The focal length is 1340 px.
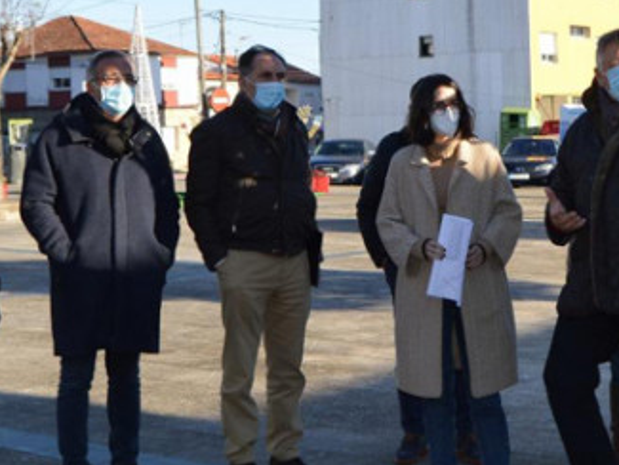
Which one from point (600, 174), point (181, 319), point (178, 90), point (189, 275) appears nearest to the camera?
point (600, 174)

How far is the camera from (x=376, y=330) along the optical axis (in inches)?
413

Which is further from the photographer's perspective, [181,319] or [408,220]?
[181,319]

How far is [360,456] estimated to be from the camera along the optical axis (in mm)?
6373

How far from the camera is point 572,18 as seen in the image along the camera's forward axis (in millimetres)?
53184

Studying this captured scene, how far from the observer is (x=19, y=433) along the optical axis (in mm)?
7060

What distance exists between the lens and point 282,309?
586 centimetres

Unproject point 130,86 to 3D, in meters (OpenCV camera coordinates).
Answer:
(-0.72, -0.59, 5.60)

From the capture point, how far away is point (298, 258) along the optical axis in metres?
5.85

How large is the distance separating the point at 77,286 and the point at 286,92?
4.12ft

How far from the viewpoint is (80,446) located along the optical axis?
5550mm

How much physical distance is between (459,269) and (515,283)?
8.36 metres

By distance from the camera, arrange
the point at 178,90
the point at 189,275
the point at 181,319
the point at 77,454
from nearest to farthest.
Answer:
the point at 77,454 < the point at 181,319 < the point at 189,275 < the point at 178,90

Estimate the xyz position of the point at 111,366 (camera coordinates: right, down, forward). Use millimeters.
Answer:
(-804, 552, 5650)

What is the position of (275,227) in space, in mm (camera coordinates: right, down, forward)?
(-140, -20, 5709)

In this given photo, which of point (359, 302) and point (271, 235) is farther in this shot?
point (359, 302)

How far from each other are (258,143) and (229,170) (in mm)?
165

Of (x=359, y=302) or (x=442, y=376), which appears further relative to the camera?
(x=359, y=302)

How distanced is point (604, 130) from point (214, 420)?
10.9 ft

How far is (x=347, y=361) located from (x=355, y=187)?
30.4 metres

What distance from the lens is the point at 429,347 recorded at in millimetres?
5243

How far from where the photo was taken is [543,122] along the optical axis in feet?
163

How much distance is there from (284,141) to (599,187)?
5.30ft
